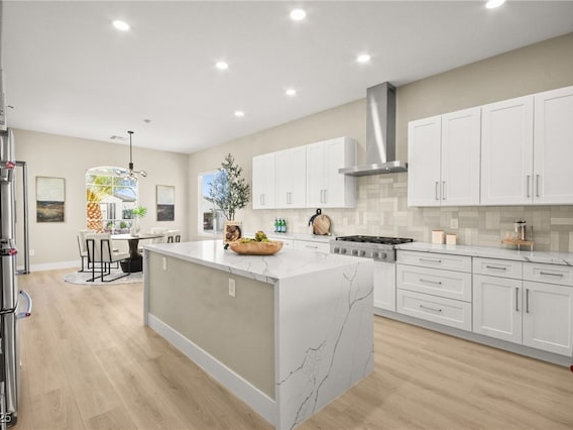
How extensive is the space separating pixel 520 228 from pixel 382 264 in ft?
4.50

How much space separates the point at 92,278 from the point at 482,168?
6.09 m

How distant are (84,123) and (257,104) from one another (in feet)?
11.4

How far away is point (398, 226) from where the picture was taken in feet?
13.7

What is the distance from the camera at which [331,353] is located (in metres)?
2.04

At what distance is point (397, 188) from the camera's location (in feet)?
13.7

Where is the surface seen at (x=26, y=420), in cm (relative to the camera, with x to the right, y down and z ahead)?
(-156, 123, 183)

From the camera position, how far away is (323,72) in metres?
3.74

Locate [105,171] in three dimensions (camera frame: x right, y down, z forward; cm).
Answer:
(-435, -105, 735)

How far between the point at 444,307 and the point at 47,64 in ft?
16.4

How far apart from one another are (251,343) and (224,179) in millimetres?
5059

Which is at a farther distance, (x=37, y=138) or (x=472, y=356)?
(x=37, y=138)

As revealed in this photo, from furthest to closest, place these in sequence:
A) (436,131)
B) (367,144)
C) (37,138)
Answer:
(37,138) → (367,144) → (436,131)

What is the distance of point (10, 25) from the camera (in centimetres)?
270

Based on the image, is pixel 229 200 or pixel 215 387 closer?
pixel 215 387

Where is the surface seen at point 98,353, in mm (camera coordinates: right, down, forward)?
(-1655, 1218, 2691)

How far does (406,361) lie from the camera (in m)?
2.63

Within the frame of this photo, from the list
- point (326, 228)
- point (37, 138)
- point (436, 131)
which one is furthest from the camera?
point (37, 138)

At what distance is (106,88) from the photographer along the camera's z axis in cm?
411

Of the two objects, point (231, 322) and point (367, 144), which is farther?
point (367, 144)

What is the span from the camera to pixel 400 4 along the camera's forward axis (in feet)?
8.39

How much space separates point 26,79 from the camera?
3.81m

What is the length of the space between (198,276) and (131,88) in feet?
9.86
